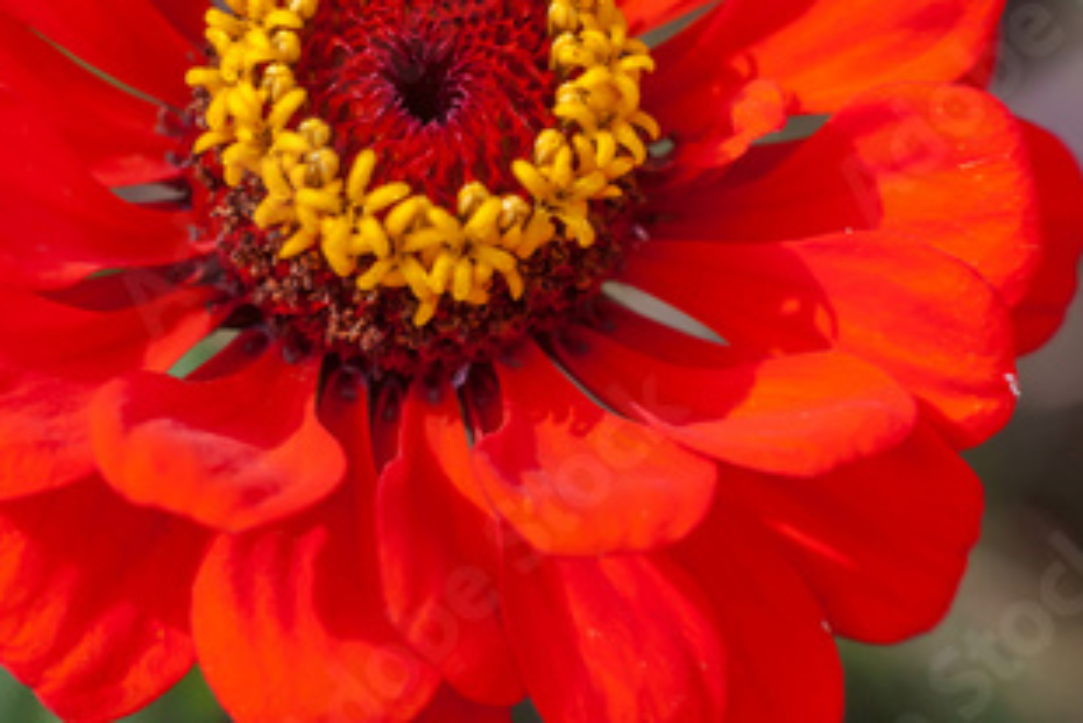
Query: What distance is pixel column 515, row 396 from the camera at in cm? Use a full sentence.
Result: The camera depth at pixel column 515, row 396 is 13.6 centimetres.
Query: What distance is the yellow stamen ring located at column 389, row 207 from the camera at in cm? Use a full sentence.
Result: The camera depth at the yellow stamen ring located at column 389, row 207 is 13.4 centimetres.
Query: What distance is the dark red disc center located at column 431, row 71 from the camera at in cm? Use a full sentence.
Result: The camera depth at the dark red disc center located at column 431, row 71 is 13.8 centimetres.
Query: What distance is the flower center located at column 420, row 123 from the camera at in cm? Use a full sentence.
Result: The camera depth at the flower center located at column 420, row 123 is 13.7 centimetres.
